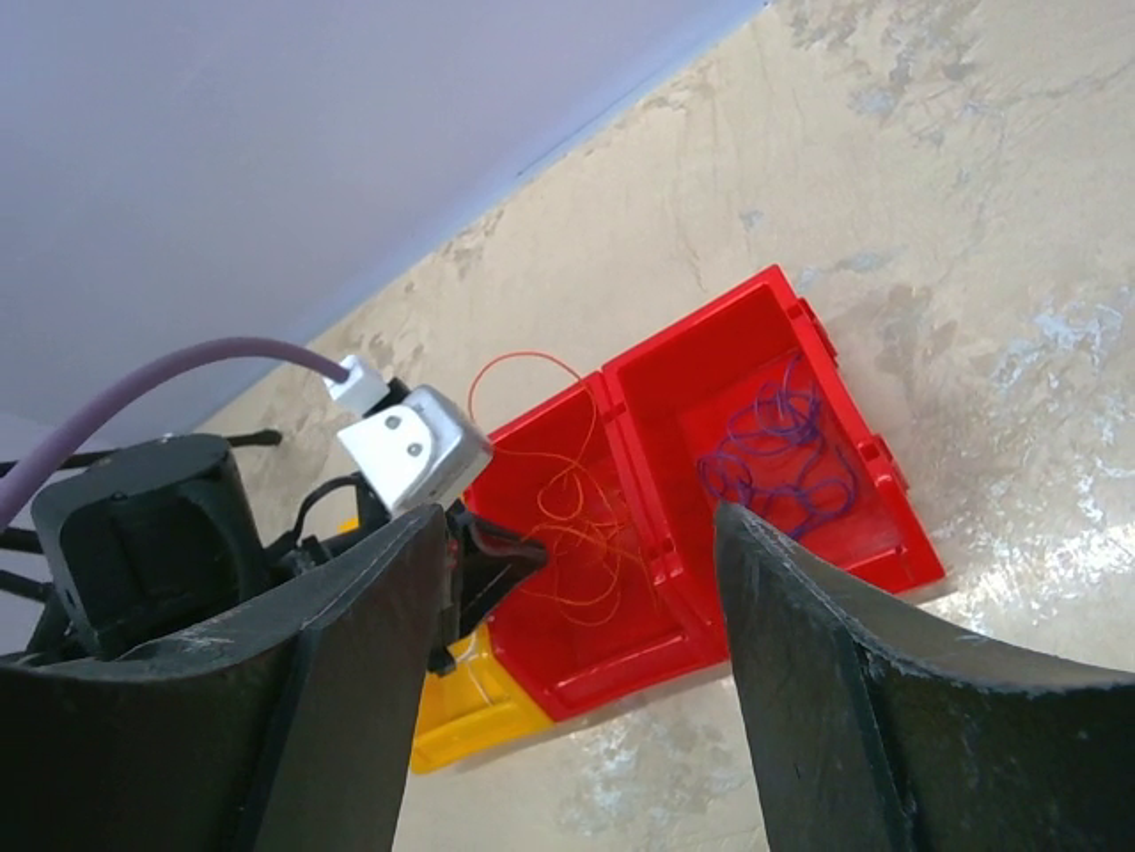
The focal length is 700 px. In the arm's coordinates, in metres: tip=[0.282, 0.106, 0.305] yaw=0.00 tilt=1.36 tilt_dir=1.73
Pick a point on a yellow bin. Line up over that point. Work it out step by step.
Yellow bin: at (479, 719)
Where the gripper would land: (891, 659)
Error right in the image: about -0.242 m
Error up in the image: about -0.025 m
Image right, in the arm's axes = (cos(yaw), sin(yaw)) = (cos(0.00), sin(0.00)) = (1.000, 0.000)
Image up, in the arm's axes = (-sin(yaw), cos(yaw)) = (0.000, 1.000)
Move = error right * image right + error up * image up = -0.242 * (1.000, 0.000) + (-0.025) * (0.000, 1.000) = (-0.242, -0.025) m
Target = tip + move = (0.282, 0.106) + (-0.242, -0.025) = (0.040, 0.081) m
Length of the move = sqrt((-0.242)^2 + (-0.025)^2) = 0.243 m
Lined up to begin with (within 0.02 m)? 0.243 >= 0.02, so no
